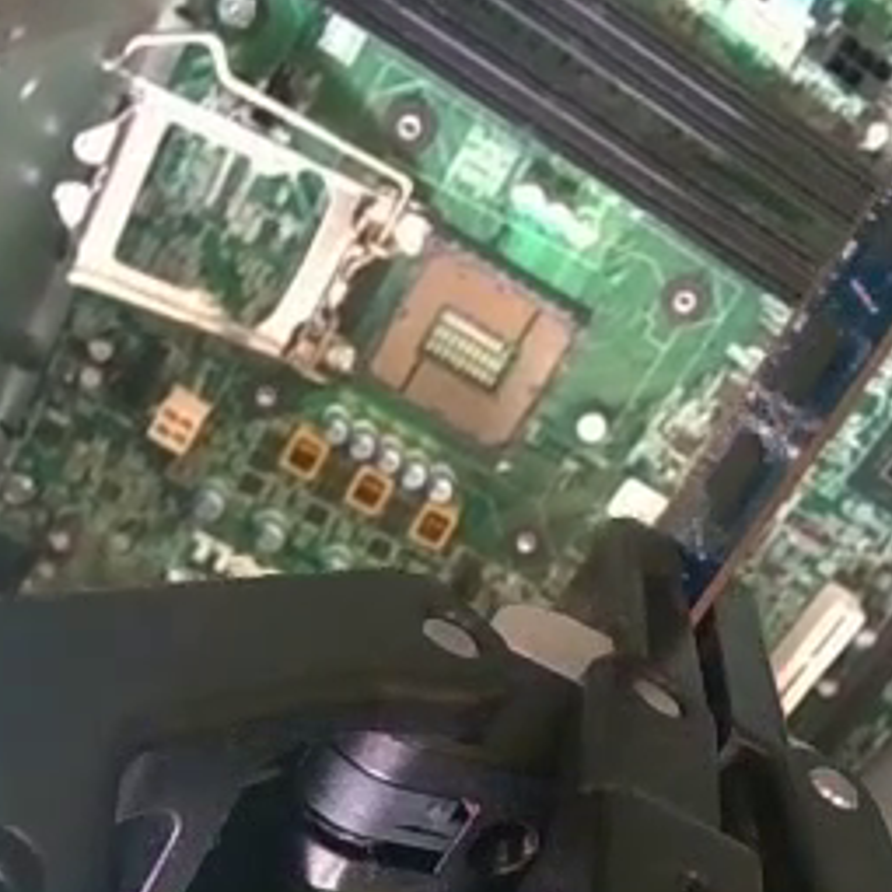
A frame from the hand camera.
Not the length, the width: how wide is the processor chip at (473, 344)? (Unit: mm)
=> around 39 millimetres
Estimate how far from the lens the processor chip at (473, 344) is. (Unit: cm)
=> around 33.8 centimetres
